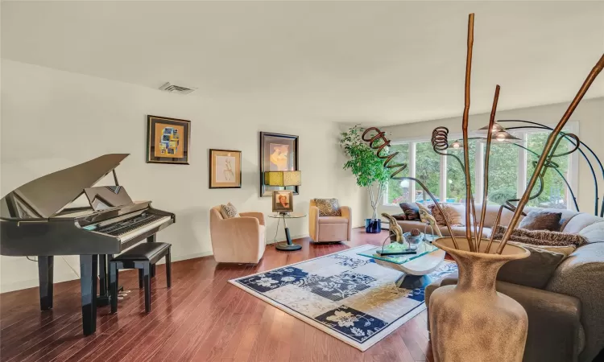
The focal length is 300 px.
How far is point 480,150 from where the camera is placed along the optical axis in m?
5.81

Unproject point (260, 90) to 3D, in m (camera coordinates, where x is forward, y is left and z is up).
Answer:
(4.17, 0.57, 1.26)

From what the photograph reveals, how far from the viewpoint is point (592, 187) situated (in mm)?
4625

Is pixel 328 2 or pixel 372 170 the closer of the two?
pixel 328 2

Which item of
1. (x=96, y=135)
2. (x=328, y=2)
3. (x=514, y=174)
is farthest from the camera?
(x=514, y=174)

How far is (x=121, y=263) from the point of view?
269 centimetres

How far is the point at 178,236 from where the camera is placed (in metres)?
4.37

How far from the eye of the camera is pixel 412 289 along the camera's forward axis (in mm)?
3260

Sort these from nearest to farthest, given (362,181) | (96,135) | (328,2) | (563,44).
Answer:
1. (328,2)
2. (563,44)
3. (96,135)
4. (362,181)

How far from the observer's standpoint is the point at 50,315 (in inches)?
105

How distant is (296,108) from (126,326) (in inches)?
156

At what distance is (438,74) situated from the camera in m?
3.51

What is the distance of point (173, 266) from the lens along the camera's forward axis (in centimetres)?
411

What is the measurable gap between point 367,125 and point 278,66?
4.06 m

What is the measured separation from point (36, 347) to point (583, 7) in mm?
4634

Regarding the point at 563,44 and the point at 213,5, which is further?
the point at 563,44

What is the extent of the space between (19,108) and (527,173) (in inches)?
285

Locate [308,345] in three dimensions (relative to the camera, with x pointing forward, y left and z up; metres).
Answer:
(2.20, -0.04, -1.20)

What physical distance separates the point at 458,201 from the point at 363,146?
2231 mm

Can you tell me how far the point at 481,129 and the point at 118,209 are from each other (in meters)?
3.62

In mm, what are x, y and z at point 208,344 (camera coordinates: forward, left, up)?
(2223, 693, -1210)

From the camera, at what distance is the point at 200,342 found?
2254 millimetres

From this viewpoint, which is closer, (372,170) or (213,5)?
(213,5)
